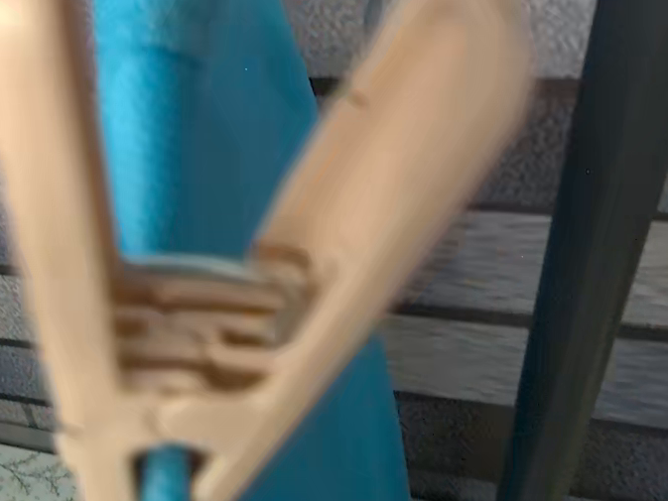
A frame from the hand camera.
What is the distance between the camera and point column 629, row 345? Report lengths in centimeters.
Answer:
54 centimeters.
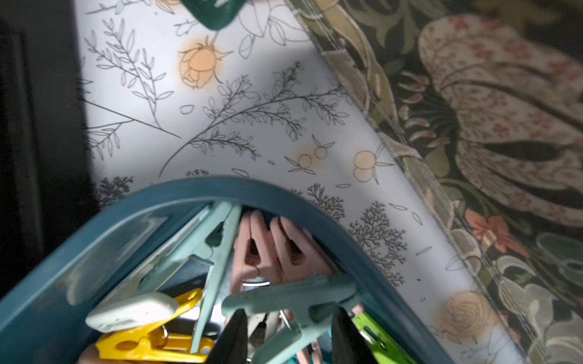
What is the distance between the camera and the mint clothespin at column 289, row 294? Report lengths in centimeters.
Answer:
10 centimeters.
